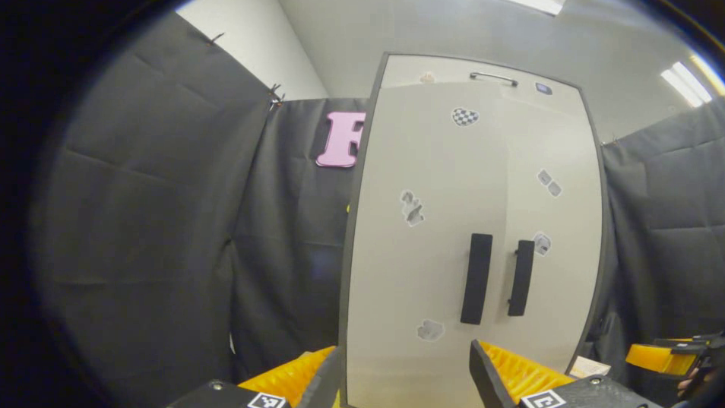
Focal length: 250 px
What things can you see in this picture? There is a pale cabinet with dark handles and stickers, a pink letter, dark cloth hangings, ceiling lights, and gripper fingers with orange pads.
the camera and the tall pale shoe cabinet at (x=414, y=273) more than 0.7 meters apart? no
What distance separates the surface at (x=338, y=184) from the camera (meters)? 1.116 meters
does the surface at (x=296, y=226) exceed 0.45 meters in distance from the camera yes
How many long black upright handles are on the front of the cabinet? There are two long black upright handles.
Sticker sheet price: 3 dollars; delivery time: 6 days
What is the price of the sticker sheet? 3 dollars
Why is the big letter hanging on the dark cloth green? The letter on the dark cloth is pink, not green.
